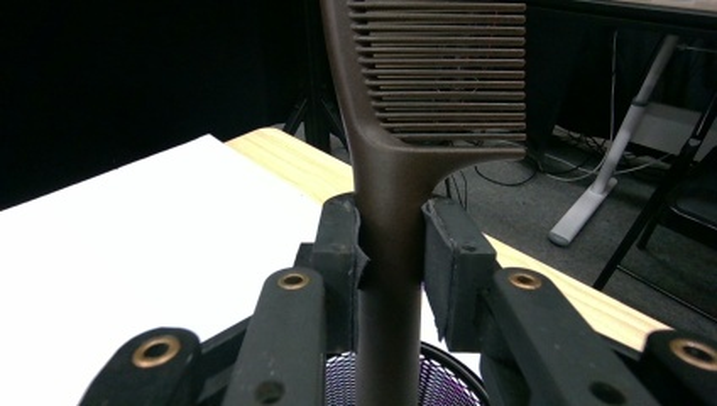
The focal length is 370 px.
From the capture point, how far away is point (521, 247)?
1.245m

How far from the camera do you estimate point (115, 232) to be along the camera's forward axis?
351mm

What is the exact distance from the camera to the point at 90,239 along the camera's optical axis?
342mm

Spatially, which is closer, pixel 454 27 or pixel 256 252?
pixel 454 27

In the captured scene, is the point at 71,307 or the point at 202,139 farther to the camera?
the point at 202,139

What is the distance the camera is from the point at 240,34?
1.020 metres

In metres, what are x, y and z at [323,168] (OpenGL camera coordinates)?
(-0.043, 0.043, -0.470)

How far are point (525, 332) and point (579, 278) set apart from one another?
50.35 inches

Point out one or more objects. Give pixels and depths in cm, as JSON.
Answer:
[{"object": "brown comb", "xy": [398, 153], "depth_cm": 8.1}]

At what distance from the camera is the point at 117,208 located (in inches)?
14.85

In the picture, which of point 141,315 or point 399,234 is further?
point 141,315

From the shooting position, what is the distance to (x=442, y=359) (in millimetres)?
144

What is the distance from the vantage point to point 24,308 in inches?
11.12

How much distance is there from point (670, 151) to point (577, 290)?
128.6cm

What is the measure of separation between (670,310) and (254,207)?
1.207 meters

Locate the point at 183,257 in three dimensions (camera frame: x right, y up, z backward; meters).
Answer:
(-0.154, -0.049, -0.325)

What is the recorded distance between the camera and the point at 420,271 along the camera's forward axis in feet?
0.298

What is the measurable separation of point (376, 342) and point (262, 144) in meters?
0.460
